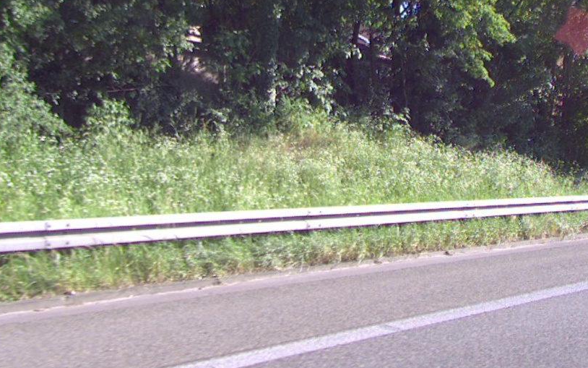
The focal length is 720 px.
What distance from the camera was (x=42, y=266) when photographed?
7.73 m

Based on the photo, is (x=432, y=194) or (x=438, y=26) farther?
(x=438, y=26)

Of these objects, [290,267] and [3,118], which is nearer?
[290,267]

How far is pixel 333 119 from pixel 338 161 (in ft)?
8.50

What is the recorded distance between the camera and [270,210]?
11777 mm

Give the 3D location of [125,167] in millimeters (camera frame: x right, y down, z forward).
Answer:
(-2718, -256, 11383)

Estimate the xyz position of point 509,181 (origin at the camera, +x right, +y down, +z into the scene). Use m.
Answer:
(4.86, -0.05, 16.52)

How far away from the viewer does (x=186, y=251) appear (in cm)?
912

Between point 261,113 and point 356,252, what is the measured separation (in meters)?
6.12

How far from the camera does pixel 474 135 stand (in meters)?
21.2

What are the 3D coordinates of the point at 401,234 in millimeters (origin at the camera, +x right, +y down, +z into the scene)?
(1733, 784, 11829)

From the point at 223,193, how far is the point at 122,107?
9.53 ft

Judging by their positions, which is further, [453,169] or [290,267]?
[453,169]

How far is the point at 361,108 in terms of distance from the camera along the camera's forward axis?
18573mm

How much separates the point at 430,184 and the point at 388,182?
1.35 m

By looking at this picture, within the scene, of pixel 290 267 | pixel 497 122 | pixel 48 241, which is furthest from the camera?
pixel 497 122

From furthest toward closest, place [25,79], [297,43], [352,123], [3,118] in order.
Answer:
[352,123] → [297,43] → [25,79] → [3,118]

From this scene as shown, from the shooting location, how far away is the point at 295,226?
34.0 ft

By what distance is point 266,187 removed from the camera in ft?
40.6

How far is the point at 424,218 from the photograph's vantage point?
1234 cm

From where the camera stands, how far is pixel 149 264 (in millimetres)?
8712

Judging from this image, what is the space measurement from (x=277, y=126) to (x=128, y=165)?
571 cm

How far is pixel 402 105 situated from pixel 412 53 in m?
1.34
